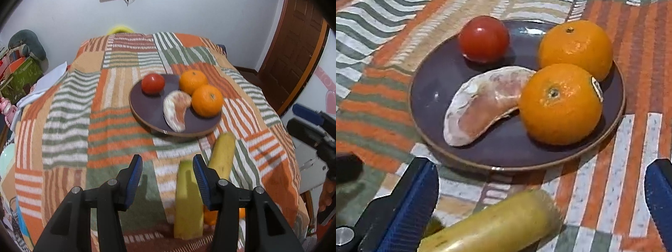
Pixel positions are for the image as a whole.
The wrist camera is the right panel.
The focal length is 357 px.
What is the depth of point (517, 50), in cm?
37.1
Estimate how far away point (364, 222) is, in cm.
7.8
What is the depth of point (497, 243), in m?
0.202
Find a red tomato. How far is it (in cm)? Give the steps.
Pixel: (484, 39)
Edges: (460, 31), (507, 49)
Apparent span = sqrt((507 - 460)**2 + (49 - 31)**2) = 50 px
Real span ~ 4.9 cm
Depth = focal length * real span / apparent span = 357 * 4.9 / 50 = 35.0 cm
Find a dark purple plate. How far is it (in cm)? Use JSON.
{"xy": [434, 98], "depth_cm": 31.8}
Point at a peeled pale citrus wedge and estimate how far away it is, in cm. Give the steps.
Pixel: (484, 104)
Edges: (470, 79), (500, 120)
Apparent span = sqrt((500 - 470)**2 + (120 - 79)**2) = 51 px
Real span ~ 4.3 cm
Depth = focal length * real span / apparent span = 357 * 4.3 / 51 = 30.1 cm
